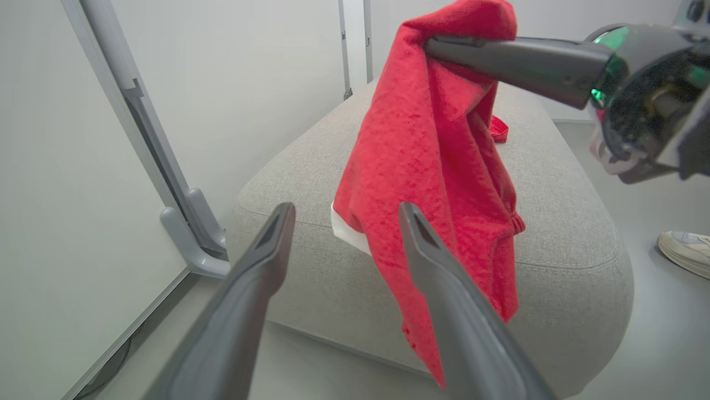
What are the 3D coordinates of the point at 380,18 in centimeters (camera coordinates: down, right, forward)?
(-86.9, 12.9, 134.6)

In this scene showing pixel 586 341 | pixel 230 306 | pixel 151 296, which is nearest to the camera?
pixel 230 306

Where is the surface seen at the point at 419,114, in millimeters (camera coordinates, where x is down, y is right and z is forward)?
(-37, 31, 131)

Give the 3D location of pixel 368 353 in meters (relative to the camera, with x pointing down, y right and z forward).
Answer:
(0.254, 0.020, 0.419)

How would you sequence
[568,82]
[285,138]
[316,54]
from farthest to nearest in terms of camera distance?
[316,54], [285,138], [568,82]

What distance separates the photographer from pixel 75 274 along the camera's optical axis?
1.446 feet

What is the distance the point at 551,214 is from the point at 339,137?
36.0 centimetres

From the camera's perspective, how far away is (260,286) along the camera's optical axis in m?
0.07

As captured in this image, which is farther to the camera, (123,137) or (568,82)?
(123,137)

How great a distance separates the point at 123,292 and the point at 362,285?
513mm

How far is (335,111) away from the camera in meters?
0.73

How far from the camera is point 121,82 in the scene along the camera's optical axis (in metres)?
0.49

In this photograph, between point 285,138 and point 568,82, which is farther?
point 285,138

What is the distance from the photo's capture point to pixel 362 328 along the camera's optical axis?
0.38m

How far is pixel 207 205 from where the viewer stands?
695 mm

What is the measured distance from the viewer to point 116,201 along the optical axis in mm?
497

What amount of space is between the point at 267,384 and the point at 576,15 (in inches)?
62.11

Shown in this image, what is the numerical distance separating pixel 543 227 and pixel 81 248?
27.62 inches

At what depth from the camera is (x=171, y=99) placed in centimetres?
57.8

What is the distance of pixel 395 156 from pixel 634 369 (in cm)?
66.2

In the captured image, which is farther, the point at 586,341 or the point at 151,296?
the point at 151,296

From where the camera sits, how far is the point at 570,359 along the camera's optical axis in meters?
0.28

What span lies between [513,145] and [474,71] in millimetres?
344
